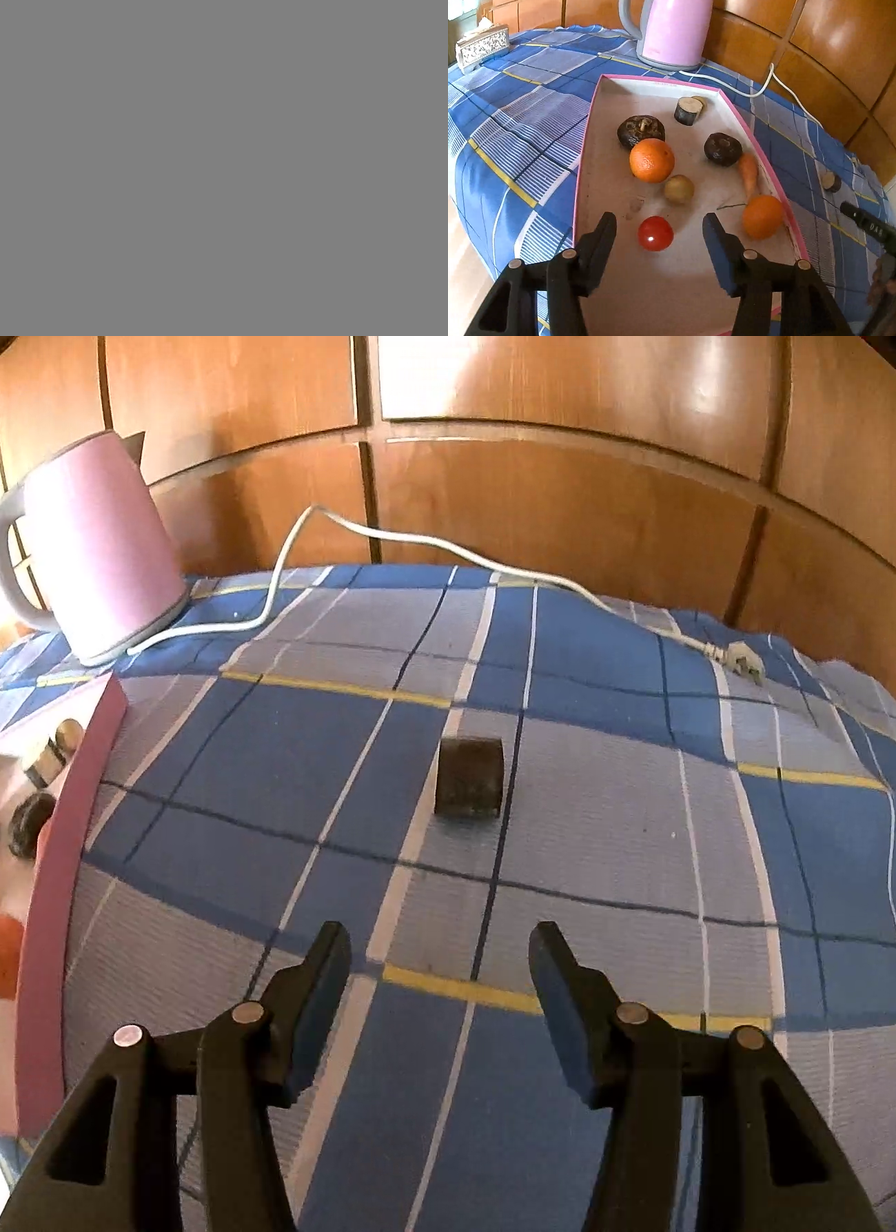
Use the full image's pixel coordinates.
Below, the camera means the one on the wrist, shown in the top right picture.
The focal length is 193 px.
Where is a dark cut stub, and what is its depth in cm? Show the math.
Location: (688, 111)
Edges: (676, 105), (698, 115)
Size in pixels = √((698 − 676)² + (115 − 105)²) = 24 px
Real size ≈ 2.9 cm
Distance = focal length × real size / size in pixels = 193 × 2.9 / 24 = 23.3 cm
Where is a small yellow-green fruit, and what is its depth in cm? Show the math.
Location: (679, 189)
Edges: (663, 186), (694, 192)
Size in pixels = √((694 − 663)² + (192 − 186)²) = 32 px
Real size ≈ 2.5 cm
Distance = focal length × real size / size in pixels = 193 × 2.5 / 32 = 15.1 cm
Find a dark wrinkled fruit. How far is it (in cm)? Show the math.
Location: (641, 131)
Edges: (617, 137), (662, 124)
Size in pixels = √((662 − 617)² + (137 − 124)²) = 47 px
Real size ≈ 4.7 cm
Distance = focal length × real size / size in pixels = 193 × 4.7 / 47 = 19.3 cm
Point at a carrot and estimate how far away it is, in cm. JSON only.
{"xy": [749, 173], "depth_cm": 19.1}
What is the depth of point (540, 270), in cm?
6.3
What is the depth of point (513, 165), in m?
0.154
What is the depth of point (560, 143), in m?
0.185
